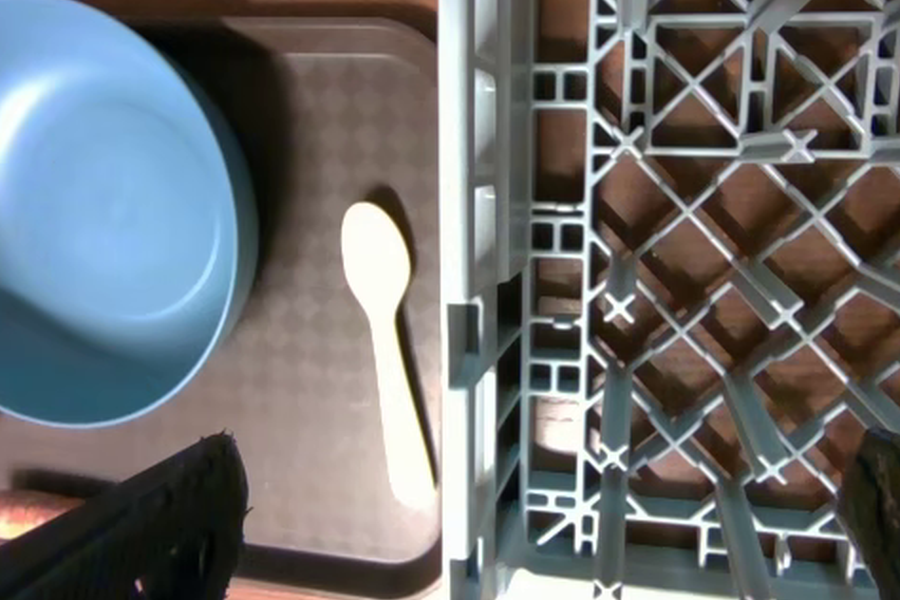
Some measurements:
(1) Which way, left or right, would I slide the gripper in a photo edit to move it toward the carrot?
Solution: left
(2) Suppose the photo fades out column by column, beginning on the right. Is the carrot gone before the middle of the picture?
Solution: no
